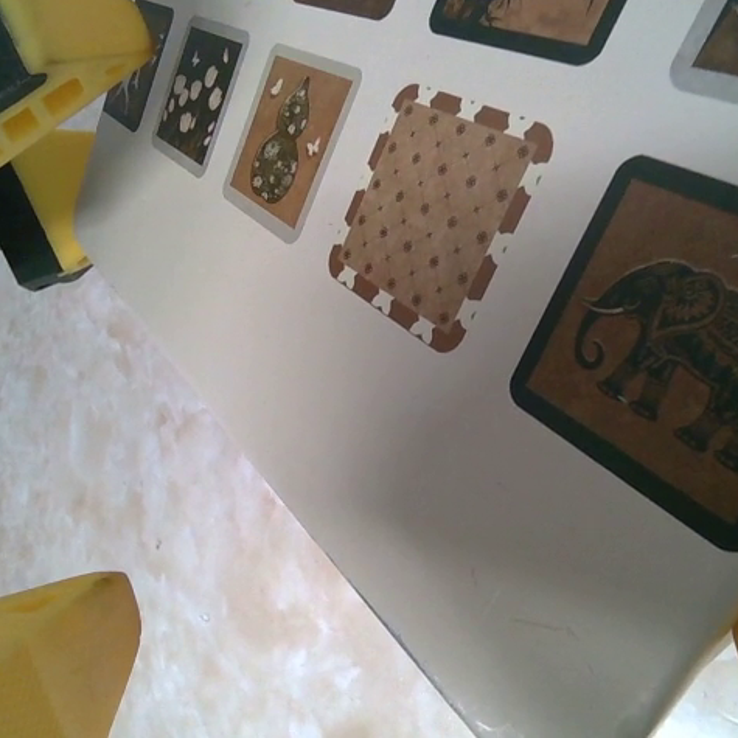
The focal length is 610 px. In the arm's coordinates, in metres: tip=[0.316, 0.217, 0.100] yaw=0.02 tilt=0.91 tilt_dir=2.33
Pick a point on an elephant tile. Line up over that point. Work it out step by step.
Elephant tile: pixel (696, 358)
Spot straight below the gripper: (444, 600)
Offset right in the image ≈ 0.041 m
Offset up in the image ≈ 0.032 m
Image right, in the arm's axes = (cos(yaw), sin(yaw)) = (cos(0.02), sin(0.02)) = (1.000, 0.020)
Image up, in the arm's axes = (-sin(yaw), cos(yaw)) = (-0.020, 1.000)
Move = offset right · image right + offset up · image up = 0.041 · (1.000, 0.020) + 0.032 · (-0.020, 1.000) = (0.040, 0.033) m
New position = tip + move = (0.316, 0.217) + (0.040, 0.033) = (0.356, 0.250) m
Length of the move = √(0.040² + 0.033²) = 0.052 m
Lined up before moving (within 0.02 m)? 0.052 ≥ 0.02, so no
